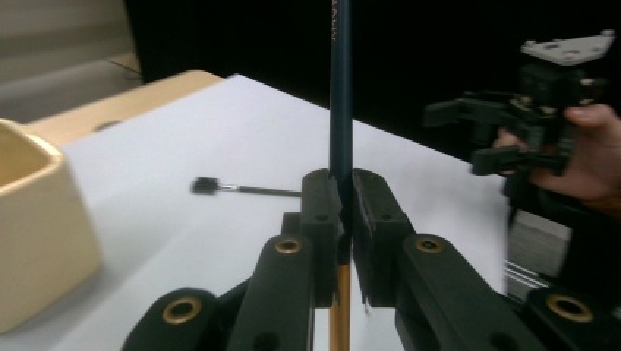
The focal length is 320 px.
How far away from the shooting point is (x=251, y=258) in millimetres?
291

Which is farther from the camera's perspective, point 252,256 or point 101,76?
point 101,76

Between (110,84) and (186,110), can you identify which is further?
(110,84)

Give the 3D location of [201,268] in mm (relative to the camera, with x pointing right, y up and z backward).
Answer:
(-94, -81, -274)

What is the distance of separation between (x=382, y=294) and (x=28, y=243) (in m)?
0.220

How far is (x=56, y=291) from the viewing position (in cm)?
22.3

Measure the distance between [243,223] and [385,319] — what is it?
16.1 centimetres

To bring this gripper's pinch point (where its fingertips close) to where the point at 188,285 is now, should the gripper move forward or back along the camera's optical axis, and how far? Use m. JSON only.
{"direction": "forward", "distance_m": 0.147}

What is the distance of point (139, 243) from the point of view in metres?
0.282

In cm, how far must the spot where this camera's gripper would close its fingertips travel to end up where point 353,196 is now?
2.5

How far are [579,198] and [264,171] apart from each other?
34.4 cm

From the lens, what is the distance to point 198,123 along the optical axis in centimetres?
45.1

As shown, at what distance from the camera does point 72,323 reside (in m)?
0.222

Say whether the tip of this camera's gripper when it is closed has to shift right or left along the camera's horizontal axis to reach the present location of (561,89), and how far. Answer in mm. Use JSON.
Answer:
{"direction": "right", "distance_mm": 217}

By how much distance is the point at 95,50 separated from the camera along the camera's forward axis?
1455 millimetres

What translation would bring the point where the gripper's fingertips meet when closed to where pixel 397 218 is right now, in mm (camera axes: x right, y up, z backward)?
(8, -3, 45)

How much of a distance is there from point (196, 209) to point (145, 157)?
109mm

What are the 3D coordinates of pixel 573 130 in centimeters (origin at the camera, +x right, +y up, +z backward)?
(24.1, 4.1, -28.7)

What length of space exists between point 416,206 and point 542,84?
0.179 meters

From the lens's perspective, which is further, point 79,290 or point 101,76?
point 101,76

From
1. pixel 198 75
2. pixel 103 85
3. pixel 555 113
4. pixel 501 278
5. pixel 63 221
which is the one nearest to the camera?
pixel 63 221

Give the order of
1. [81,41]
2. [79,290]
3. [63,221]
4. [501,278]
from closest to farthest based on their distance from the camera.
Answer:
1. [63,221]
2. [79,290]
3. [501,278]
4. [81,41]

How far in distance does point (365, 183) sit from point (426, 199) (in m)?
0.346

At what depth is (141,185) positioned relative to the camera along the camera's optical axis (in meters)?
0.338

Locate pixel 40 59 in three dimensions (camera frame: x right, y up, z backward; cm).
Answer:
(-108.4, 46.8, -126.7)

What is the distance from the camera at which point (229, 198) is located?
13.65 inches

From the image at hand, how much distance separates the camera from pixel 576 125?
0.286 meters
